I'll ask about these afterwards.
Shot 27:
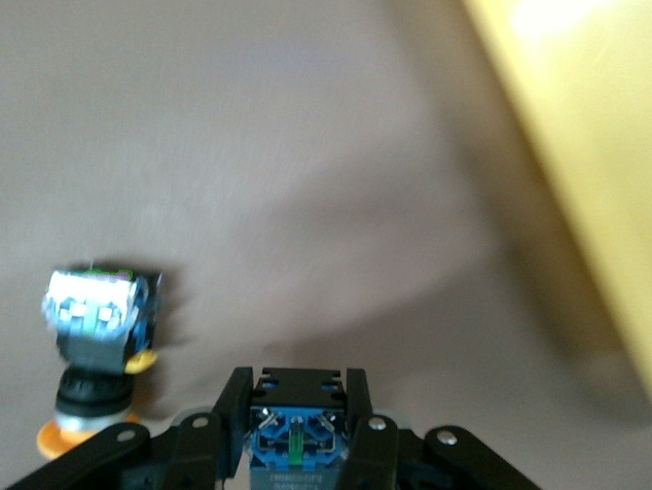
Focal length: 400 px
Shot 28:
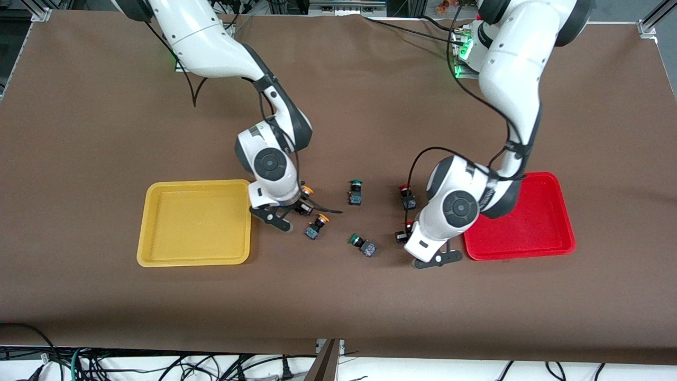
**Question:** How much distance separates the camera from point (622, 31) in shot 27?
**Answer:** Roughly 16.8 cm

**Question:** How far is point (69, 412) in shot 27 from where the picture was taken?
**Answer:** Roughly 16.1 cm

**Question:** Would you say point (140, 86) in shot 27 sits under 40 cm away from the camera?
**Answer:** Yes

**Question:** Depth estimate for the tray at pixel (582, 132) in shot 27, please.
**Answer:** Roughly 17.3 cm

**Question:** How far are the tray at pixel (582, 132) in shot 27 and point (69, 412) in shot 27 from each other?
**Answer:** Roughly 24.8 cm

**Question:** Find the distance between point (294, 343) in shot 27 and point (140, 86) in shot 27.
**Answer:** Roughly 13.6 cm

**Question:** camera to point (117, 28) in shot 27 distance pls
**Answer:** Roughly 17.4 cm

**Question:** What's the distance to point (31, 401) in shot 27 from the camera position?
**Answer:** Roughly 19.6 cm

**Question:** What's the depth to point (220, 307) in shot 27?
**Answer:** Roughly 18.8 cm

